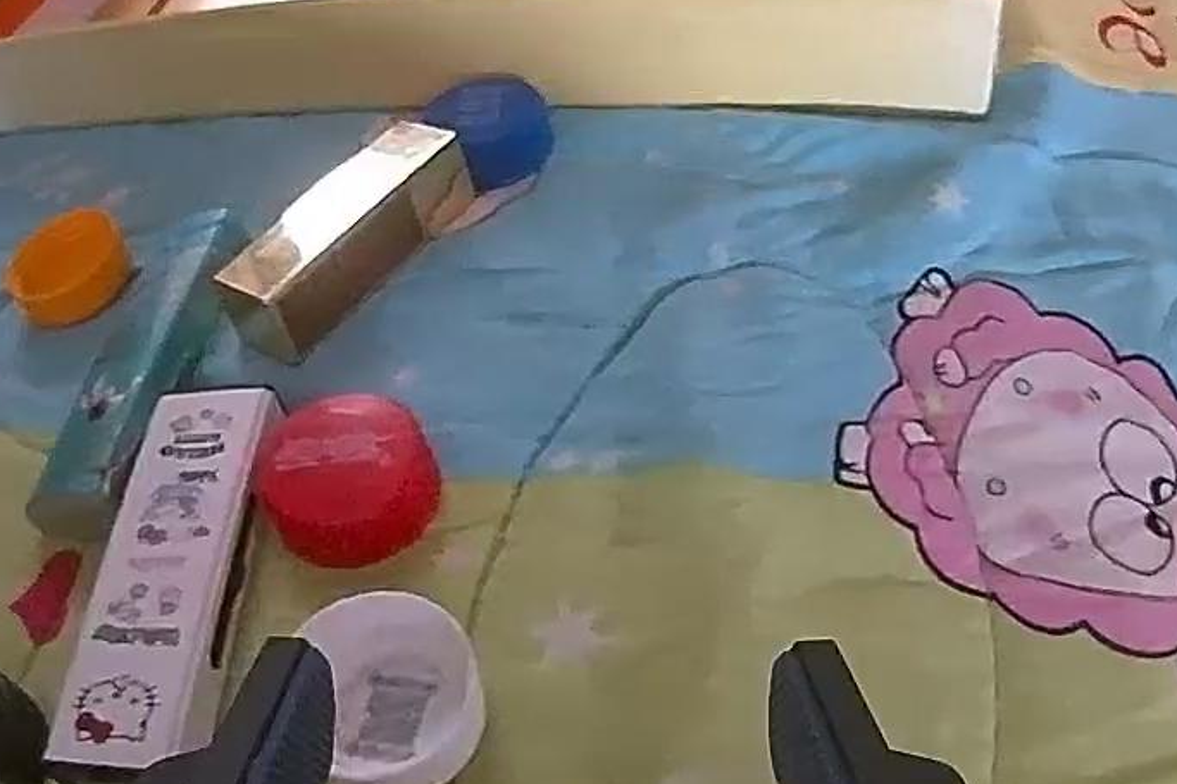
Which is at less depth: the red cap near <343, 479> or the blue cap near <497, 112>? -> red cap
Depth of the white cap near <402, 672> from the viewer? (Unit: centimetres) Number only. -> 14.9
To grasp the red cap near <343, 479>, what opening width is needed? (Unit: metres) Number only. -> 0.029
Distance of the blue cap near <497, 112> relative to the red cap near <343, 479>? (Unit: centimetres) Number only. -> 10.2
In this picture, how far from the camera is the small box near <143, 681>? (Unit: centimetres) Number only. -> 15.1
